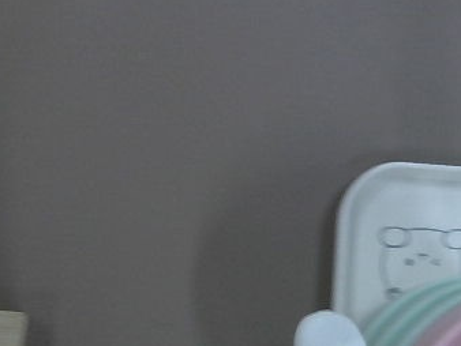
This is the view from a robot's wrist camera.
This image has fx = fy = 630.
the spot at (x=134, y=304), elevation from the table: 0.0 cm
